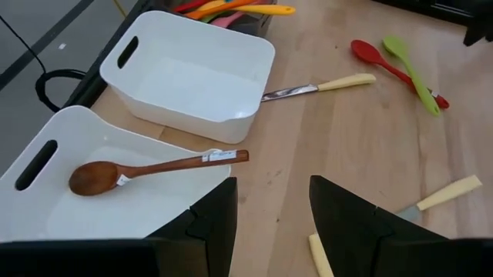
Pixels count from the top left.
[request] Find the left/right offset of the wooden spoon located at (146, 169) relative to the tips of the gripper. Use millimetres.
[reply] I'd say 123 millimetres to the left.
[request] Give the along-axis distance from the fingertip plane to the wooden spoon located at (146, 169). Use millimetres.
[reply] 151 millimetres or so.
